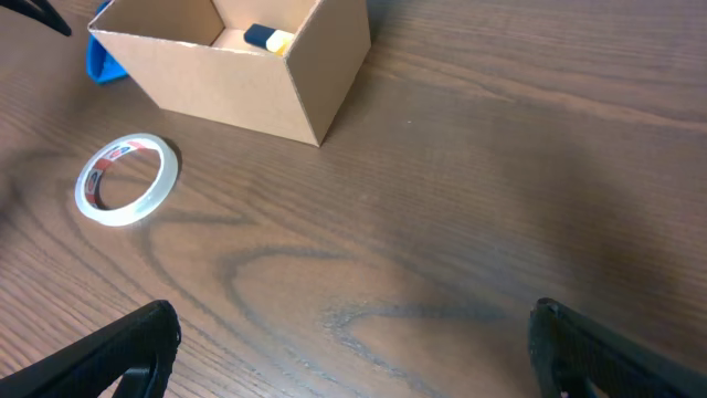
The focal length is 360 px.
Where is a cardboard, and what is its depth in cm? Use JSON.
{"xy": [212, 77], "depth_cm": 28.3}
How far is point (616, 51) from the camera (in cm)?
31.9
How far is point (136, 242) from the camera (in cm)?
30.4
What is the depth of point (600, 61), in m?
0.316
